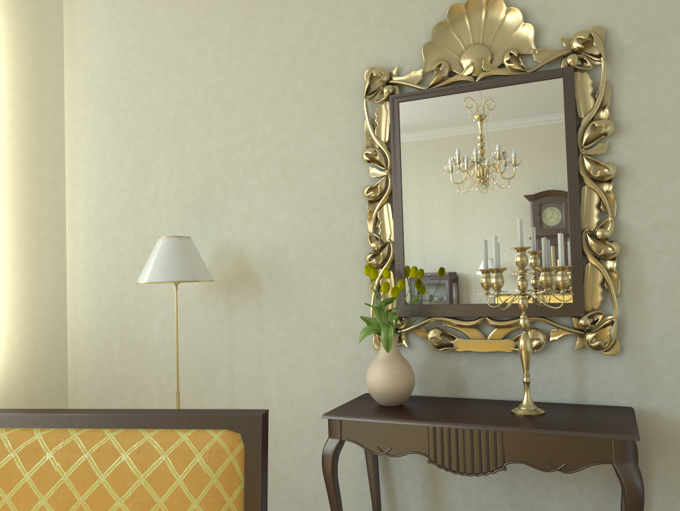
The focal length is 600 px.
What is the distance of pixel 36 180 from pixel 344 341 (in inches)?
87.1

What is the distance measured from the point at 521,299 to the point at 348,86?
1.37 metres

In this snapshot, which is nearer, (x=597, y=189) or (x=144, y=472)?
(x=144, y=472)

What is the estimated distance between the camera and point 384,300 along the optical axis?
8.57ft

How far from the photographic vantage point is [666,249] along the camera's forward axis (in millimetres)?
2425

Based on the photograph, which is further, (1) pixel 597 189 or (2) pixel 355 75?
(2) pixel 355 75

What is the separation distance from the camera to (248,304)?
3.21 metres

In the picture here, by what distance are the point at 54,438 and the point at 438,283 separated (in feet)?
6.40

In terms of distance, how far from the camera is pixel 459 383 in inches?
108

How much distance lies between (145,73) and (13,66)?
2.89 ft

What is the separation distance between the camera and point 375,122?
116 inches

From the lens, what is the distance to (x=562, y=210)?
2.54 metres

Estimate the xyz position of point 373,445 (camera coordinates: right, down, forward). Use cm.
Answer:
(13, 74, 235)

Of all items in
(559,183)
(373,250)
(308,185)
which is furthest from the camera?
(308,185)

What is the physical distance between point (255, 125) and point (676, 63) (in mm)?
1972

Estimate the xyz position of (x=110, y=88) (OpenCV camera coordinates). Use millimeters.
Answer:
(-1385, -1009, 3644)

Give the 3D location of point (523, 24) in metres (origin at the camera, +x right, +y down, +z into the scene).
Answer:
(0.80, -1.01, 2.64)

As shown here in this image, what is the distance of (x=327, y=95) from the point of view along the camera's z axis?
10.0 ft

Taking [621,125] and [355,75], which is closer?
[621,125]

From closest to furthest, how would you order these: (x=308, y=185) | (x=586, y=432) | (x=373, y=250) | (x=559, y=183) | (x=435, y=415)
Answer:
(x=586, y=432)
(x=435, y=415)
(x=559, y=183)
(x=373, y=250)
(x=308, y=185)

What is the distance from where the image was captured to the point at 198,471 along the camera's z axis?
984mm

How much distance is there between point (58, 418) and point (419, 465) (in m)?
2.06

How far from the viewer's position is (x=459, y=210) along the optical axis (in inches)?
107
